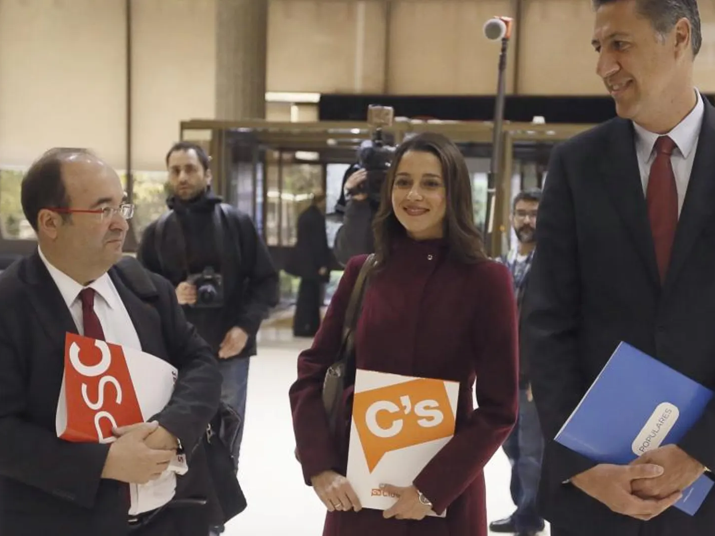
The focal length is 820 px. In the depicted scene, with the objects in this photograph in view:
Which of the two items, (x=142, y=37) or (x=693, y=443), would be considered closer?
(x=693, y=443)

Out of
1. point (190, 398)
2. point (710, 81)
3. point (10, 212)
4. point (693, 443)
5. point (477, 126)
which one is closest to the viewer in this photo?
point (693, 443)

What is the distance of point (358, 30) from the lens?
41.9 feet

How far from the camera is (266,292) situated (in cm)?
371

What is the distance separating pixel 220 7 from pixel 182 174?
8.11 metres

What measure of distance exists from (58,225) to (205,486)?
64 cm

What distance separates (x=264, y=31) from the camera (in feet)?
37.0

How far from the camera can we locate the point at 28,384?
1.61m

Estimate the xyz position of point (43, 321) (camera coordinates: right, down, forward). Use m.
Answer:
(-0.61, 0.10, 1.63)

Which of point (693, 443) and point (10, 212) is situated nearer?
point (693, 443)

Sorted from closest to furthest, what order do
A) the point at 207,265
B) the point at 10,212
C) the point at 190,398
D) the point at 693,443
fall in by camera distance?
the point at 693,443
the point at 190,398
the point at 207,265
the point at 10,212

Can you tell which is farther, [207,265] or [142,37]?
[142,37]

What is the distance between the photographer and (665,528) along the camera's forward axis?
1481 mm

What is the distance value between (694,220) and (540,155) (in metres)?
7.01

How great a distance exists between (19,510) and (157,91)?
1225cm

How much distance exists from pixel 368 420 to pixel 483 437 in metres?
0.27

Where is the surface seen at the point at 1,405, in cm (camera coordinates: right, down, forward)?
(-66, 26, 156)

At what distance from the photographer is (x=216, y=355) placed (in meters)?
3.59

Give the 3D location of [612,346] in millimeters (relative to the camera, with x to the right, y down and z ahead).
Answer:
(471, 144, 1505)

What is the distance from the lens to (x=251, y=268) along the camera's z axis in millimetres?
3727

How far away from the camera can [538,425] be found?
11.9 feet

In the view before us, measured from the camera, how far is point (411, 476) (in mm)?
1860

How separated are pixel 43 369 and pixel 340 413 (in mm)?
693
